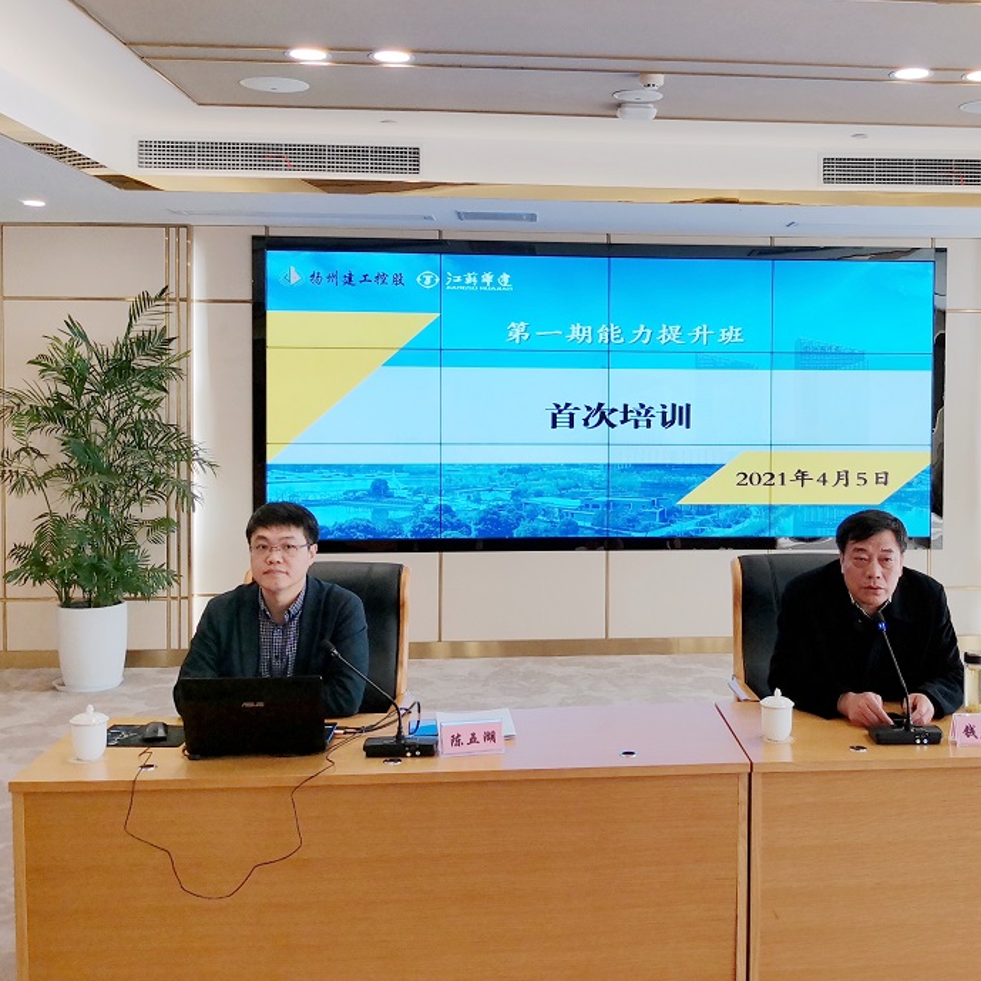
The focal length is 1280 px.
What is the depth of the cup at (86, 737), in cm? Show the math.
Endpoints: (89, 705), (89, 762)
Physical span: about 14.4 cm
Apparent span = 762 - 705 = 57 px
Distance from the camera = focal length * physical span / apparent span = 1280 * 14.4 / 57 = 323.4 cm
